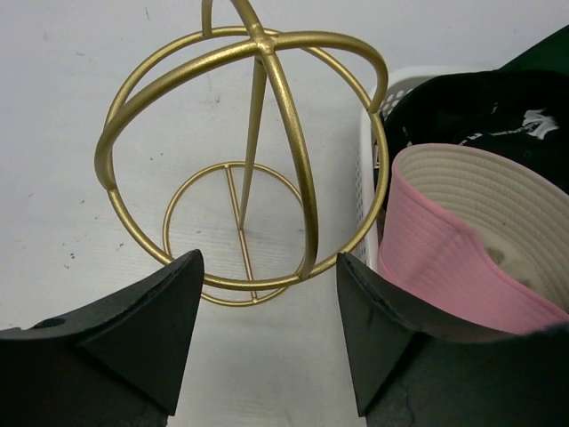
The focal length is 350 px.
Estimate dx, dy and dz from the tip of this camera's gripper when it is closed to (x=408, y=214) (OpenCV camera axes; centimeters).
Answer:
(8.7, -1.9, 7.8)

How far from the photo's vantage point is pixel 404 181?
0.737 ft

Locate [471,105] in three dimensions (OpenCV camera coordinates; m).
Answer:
(0.165, -0.097, 0.301)

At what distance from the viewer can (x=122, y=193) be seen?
335 millimetres

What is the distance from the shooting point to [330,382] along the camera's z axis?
319 millimetres

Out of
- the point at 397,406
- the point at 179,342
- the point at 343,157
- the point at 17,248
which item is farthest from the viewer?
the point at 343,157

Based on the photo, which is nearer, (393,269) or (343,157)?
(393,269)

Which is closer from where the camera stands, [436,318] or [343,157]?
[436,318]

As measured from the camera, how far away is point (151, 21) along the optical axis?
0.39 meters

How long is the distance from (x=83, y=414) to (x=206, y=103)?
1.145ft

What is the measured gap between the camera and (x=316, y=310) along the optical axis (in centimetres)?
33.4

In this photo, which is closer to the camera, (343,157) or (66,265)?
(66,265)

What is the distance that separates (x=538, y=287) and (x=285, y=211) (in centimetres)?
23.0

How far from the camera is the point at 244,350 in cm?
31.5

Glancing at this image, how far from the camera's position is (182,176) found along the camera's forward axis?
34.9 centimetres

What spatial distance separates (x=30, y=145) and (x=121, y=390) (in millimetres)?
349

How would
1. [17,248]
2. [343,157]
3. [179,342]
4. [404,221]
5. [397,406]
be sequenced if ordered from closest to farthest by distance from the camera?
1. [397,406]
2. [179,342]
3. [404,221]
4. [17,248]
5. [343,157]

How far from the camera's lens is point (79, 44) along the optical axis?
36.9cm

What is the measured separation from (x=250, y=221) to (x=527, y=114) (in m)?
0.29

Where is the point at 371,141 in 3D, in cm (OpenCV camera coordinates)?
(7.3, -6.3, 28.9)

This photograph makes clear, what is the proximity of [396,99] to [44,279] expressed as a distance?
35.7cm

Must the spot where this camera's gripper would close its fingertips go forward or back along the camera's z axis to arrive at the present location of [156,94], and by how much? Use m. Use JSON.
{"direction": "back", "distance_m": 0.041}

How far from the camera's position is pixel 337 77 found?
0.41m

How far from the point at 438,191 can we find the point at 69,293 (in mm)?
329

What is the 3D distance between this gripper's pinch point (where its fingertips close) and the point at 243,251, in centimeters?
19.1

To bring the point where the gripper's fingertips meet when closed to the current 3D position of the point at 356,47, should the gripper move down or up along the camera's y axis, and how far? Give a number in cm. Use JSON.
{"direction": "up", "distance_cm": 7.8}

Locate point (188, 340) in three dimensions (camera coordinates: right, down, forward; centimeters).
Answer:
(-3.5, 4.6, 13.0)
